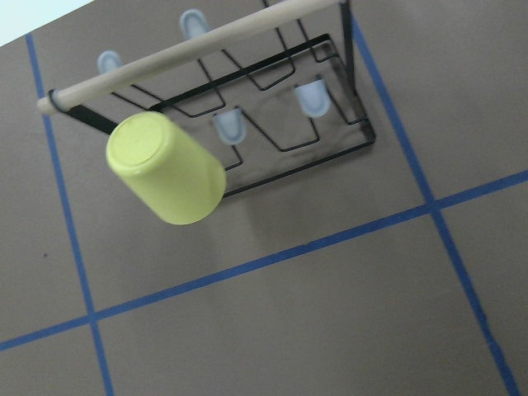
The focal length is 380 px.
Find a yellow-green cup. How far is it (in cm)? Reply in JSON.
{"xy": [163, 165], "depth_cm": 28.3}
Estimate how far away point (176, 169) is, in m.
0.293
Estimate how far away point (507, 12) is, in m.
0.397
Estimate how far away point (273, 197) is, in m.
0.426
